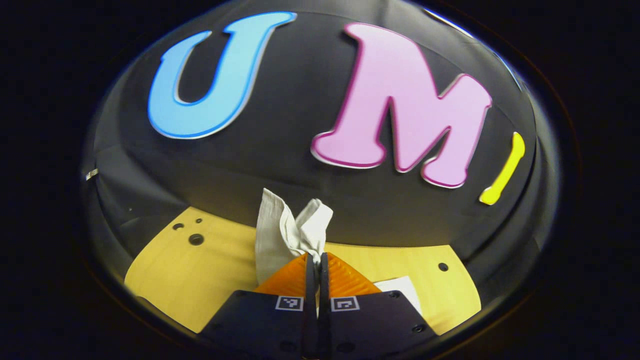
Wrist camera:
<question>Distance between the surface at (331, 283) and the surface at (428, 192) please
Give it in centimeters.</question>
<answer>around 30.4 centimeters</answer>
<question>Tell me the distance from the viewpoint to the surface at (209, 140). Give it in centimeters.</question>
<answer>around 23.6 centimeters</answer>
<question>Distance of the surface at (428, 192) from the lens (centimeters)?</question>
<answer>around 28.4 centimeters</answer>
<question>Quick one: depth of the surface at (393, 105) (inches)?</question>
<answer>around 7.5 inches</answer>
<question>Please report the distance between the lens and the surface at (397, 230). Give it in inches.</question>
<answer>around 14.6 inches</answer>
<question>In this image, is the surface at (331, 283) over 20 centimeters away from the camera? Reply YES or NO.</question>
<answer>NO</answer>
